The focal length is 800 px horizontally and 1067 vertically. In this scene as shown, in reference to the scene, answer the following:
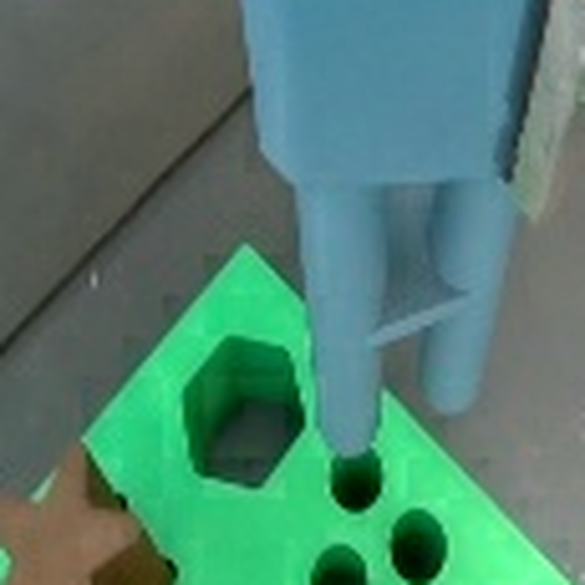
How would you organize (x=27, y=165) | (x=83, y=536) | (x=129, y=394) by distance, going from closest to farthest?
(x=83, y=536) < (x=129, y=394) < (x=27, y=165)

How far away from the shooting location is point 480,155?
140mm

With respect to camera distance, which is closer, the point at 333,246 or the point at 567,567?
the point at 333,246

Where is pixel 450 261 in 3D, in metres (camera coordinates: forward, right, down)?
(0.197, 0.039, -0.006)

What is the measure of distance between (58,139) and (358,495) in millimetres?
204

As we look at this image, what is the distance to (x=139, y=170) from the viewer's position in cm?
43.7

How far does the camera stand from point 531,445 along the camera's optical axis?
37.2 centimetres

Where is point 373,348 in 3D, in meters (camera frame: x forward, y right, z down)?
(0.205, 0.021, 0.010)

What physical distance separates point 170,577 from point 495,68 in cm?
22.9

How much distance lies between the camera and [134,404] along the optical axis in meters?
0.35

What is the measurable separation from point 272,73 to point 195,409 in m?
0.24

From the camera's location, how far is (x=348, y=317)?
191mm

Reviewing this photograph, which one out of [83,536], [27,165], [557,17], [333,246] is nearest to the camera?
[557,17]

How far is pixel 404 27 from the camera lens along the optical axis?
120mm

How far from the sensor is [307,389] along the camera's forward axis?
1.116 ft

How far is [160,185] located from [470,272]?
0.28m

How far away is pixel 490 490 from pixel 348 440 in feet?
0.51

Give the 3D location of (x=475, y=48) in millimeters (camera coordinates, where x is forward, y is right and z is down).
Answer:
(123, 29, -29)

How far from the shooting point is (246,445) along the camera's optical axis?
38.5 centimetres

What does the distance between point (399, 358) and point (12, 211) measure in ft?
0.66

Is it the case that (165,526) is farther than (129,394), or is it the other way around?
(129,394)

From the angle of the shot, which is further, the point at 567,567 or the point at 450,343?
the point at 567,567

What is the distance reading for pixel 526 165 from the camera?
135 millimetres
